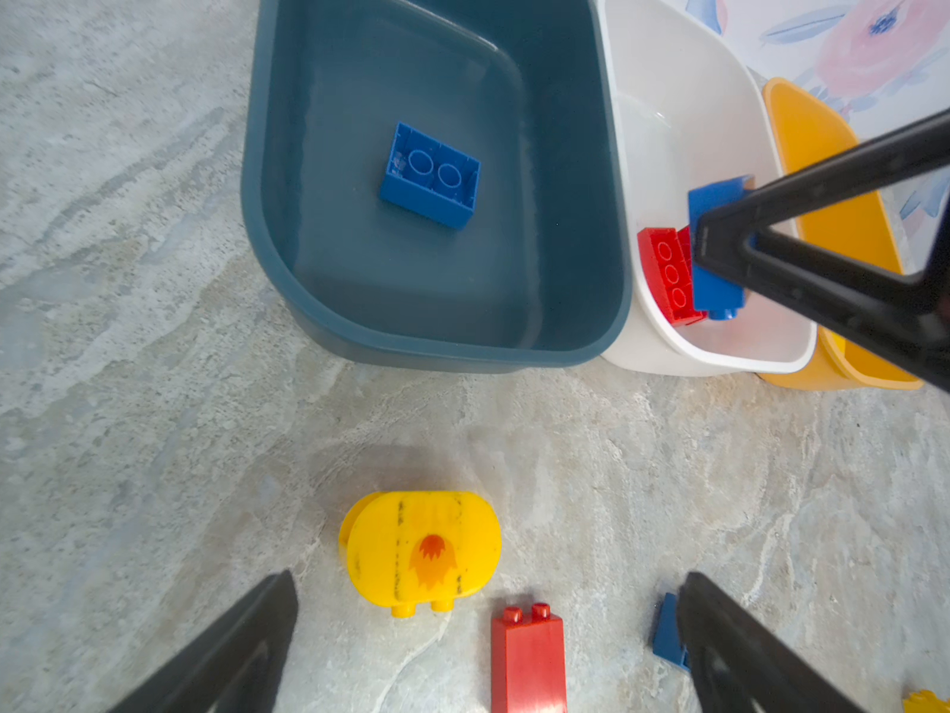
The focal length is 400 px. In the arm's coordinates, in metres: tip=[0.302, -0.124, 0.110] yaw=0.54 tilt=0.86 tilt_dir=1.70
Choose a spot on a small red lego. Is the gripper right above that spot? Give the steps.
Small red lego: pixel (528, 644)
Going straight down, the gripper lands at: (407, 560)
Offset right in the image ≈ 0.063 m
Offset up in the image ≈ -0.039 m
Image right, in the arm's axes = (cos(yaw), sin(yaw)) = (cos(0.54), sin(0.54)) = (0.858, 0.514)
Image up, in the arm's axes = (-sin(yaw), cos(yaw)) = (-0.514, 0.858)
Move = offset right · image right + offset up · image up = 0.063 · (0.858, 0.514) + (-0.039) · (-0.514, 0.858) = (0.074, -0.001) m
New position = tip + move = (0.302, -0.124) + (0.074, -0.001) = (0.376, -0.125) m
Distance to move = √(0.074² + (-0.001)²) = 0.074 m
Lined up (within 0.02 m)? 0.074 ≥ 0.02, so no
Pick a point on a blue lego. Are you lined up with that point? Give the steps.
Blue lego: pixel (429, 174)
Going straight down, the gripper lands at: (407, 560)
Offset right in the image ≈ 0.003 m
Offset up in the image ≈ 0.171 m
Image right, in the arm's axes = (cos(yaw), sin(yaw)) = (cos(0.54), sin(0.54)) = (0.858, 0.514)
Image up, in the arm's axes = (-sin(yaw), cos(yaw)) = (-0.514, 0.858)
Move = offset right · image right + offset up · image up = 0.003 · (0.858, 0.514) + 0.171 · (-0.514, 0.858) = (-0.085, 0.148) m
New position = tip + move = (0.302, -0.124) + (-0.085, 0.148) = (0.217, 0.024) m
Distance to move = √((-0.085)² + 0.148²) = 0.171 m
Lined up (within 0.02 m)? 0.171 ≥ 0.02, so no
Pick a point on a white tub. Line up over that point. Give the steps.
White tub: pixel (690, 114)
Going straight down, the gripper lands at: (407, 560)
Offset right in the image ≈ 0.228 m
Offset up in the image ≈ 0.309 m
Image right, in the arm's axes = (cos(yaw), sin(yaw)) = (cos(0.54), sin(0.54)) = (0.858, 0.514)
Image up, in the arm's axes = (-sin(yaw), cos(yaw)) = (-0.514, 0.858)
Move = offset right · image right + offset up · image up = 0.228 · (0.858, 0.514) + 0.309 · (-0.514, 0.858) = (0.037, 0.382) m
New position = tip + move = (0.302, -0.124) + (0.037, 0.382) = (0.339, 0.258) m
Distance to move = √(0.037² + 0.382²) = 0.384 m
Lined up to begin with (within 0.02 m)? 0.384 ≥ 0.02, so no
